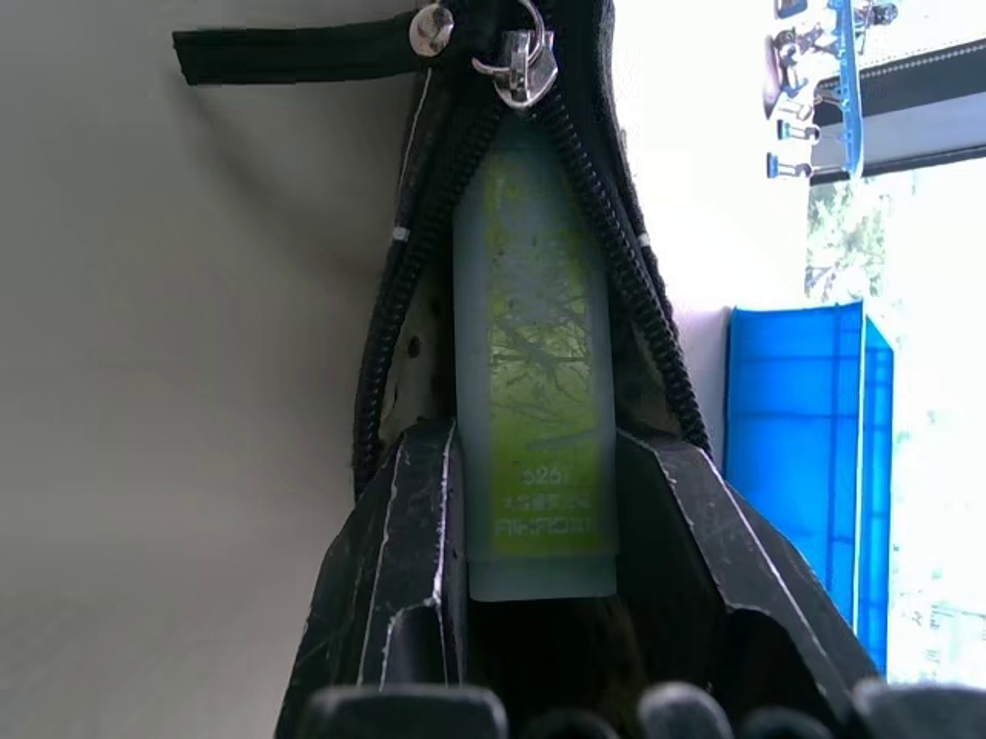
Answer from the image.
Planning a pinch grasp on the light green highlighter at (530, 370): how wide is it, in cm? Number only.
2.3

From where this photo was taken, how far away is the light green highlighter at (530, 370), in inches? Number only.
3.5

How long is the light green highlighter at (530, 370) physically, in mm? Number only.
67

